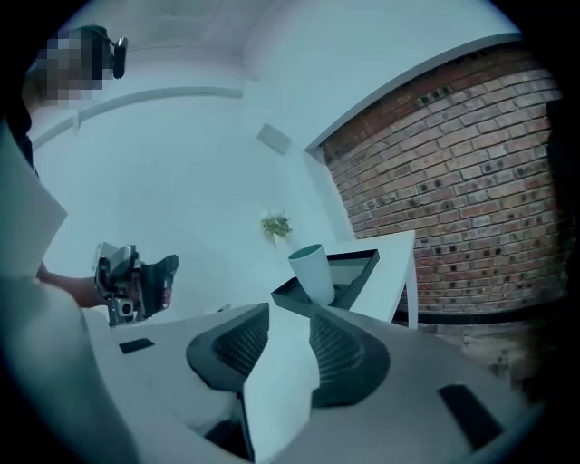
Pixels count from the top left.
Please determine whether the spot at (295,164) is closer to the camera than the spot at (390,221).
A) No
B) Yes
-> A) No
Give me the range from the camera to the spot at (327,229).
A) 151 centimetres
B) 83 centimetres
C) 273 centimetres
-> B) 83 centimetres
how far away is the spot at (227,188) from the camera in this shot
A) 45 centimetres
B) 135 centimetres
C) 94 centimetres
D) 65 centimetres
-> D) 65 centimetres
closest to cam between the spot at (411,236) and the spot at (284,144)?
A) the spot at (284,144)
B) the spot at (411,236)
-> B) the spot at (411,236)
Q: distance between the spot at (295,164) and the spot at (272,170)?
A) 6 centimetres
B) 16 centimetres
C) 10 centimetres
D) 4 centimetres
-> B) 16 centimetres
